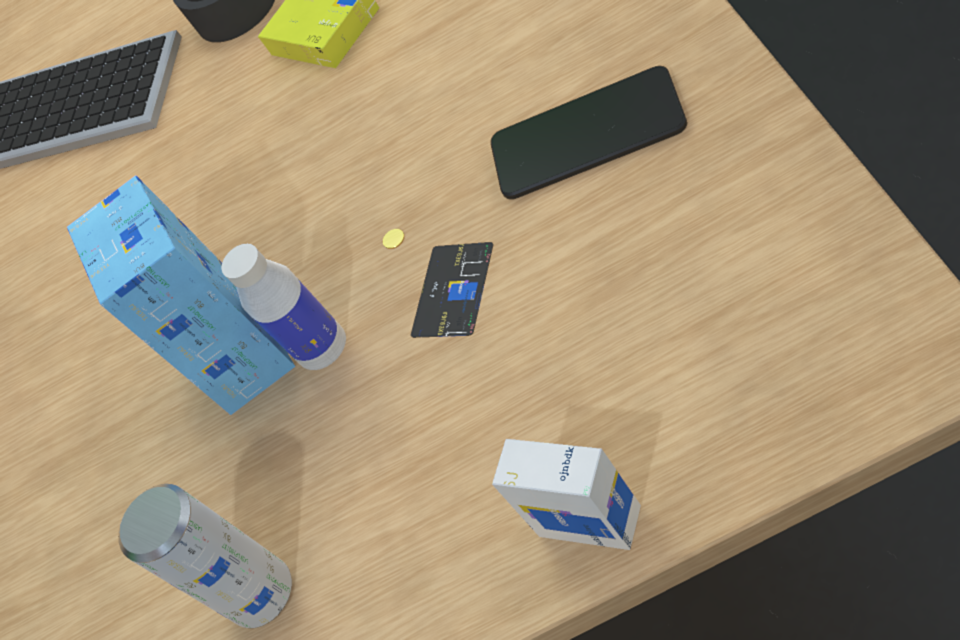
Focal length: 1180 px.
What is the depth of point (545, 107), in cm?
98.9
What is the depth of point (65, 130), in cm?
122.2
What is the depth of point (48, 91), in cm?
127.8
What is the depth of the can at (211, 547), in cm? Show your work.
Real span ≈ 5.1 cm
Edge pixels: (184, 592), (227, 522)
Span in pixels = √((227 − 184)² + (592 − 522)²) = 82 px
Depth = focal length × real span / span in pixels = 1180 × 5.1 / 82 = 73.4 cm
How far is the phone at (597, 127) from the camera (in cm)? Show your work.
Real span ≈ 15.5 cm
Edge pixels: (496, 168), (677, 96)
Span in pixels = √((677 − 496)² + (168 − 96)²) = 195 px
Depth = focal length × real span / span in pixels = 1180 × 15.5 / 195 = 93.8 cm
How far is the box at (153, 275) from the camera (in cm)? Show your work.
Real span ≈ 19.1 cm
Edge pixels: (90, 210), (263, 390)
Span in pixels = √((263 − 90)² + (390 − 210)²) = 250 px
Depth = focal length × real span / span in pixels = 1180 × 19.1 / 250 = 90.2 cm
